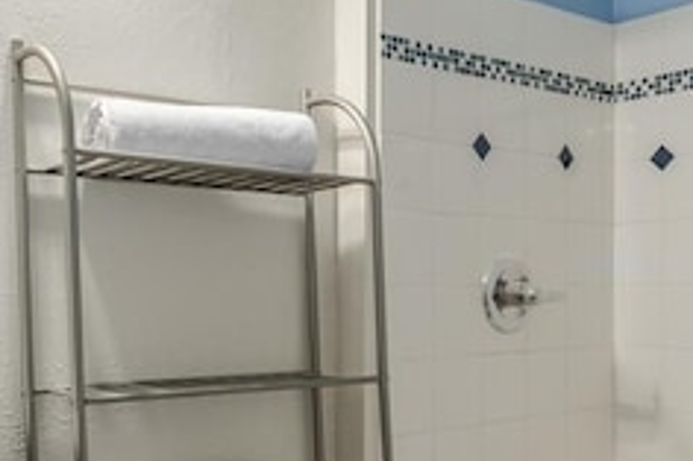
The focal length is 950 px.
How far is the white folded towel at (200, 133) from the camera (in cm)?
154.1
